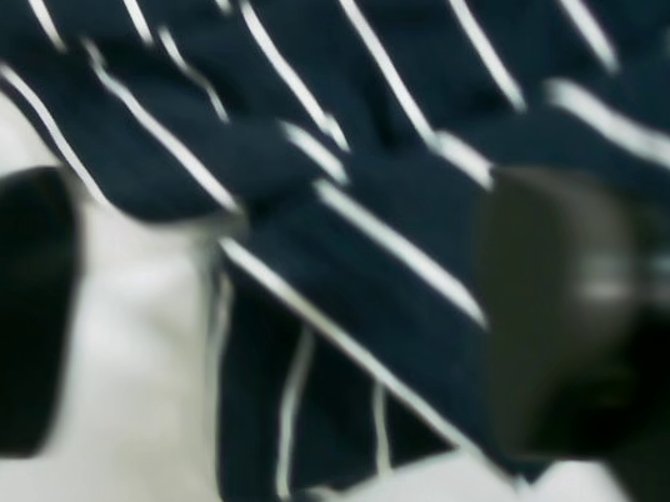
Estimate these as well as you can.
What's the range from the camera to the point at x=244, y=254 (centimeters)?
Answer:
About 20.3 cm.
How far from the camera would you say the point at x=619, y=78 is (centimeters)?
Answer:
19.2 cm, roughly.
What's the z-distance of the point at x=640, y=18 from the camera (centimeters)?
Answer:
Roughly 19.3 cm.
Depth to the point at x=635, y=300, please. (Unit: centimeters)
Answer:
Its depth is about 7.3 cm.
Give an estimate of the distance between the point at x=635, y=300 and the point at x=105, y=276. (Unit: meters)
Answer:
The distance is about 0.185 m.
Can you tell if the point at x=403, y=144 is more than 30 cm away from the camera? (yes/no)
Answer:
no
